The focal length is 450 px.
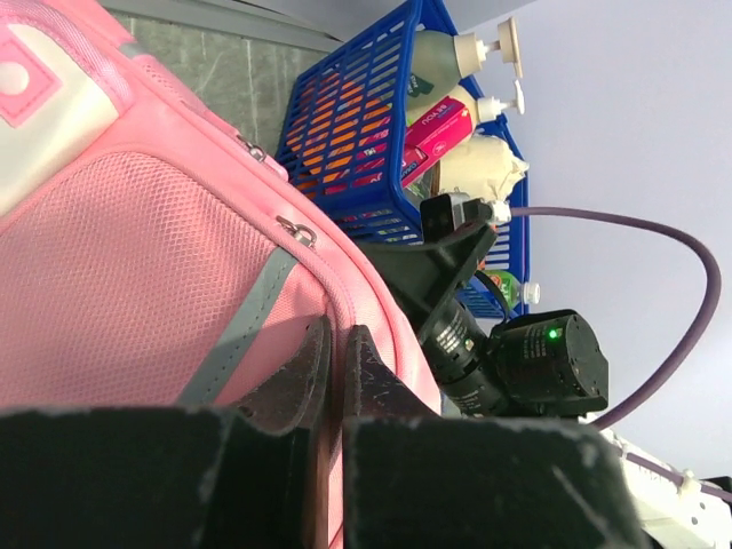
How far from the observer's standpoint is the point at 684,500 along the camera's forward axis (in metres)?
0.384

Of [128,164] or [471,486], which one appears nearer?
[471,486]

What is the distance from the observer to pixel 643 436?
786mm

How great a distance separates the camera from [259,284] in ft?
0.517

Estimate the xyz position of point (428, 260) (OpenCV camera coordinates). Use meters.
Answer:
(0.040, -0.011, 0.280)

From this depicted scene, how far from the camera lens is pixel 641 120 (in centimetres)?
65.5

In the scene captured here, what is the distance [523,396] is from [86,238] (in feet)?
0.910

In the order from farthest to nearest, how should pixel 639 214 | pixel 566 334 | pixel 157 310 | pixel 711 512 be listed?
pixel 639 214 > pixel 711 512 > pixel 566 334 > pixel 157 310

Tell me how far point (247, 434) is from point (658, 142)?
30.89 inches

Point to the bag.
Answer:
(138, 253)

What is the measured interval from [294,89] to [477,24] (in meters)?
0.355

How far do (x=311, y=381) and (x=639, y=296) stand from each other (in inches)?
30.75

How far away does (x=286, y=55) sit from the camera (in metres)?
0.590

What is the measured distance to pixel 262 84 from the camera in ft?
1.799

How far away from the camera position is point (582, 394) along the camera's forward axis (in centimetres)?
28.5

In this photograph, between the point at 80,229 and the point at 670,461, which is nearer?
the point at 80,229

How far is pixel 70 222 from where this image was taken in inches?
6.19

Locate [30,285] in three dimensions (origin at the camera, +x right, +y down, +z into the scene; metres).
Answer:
(-0.113, 0.003, 0.150)
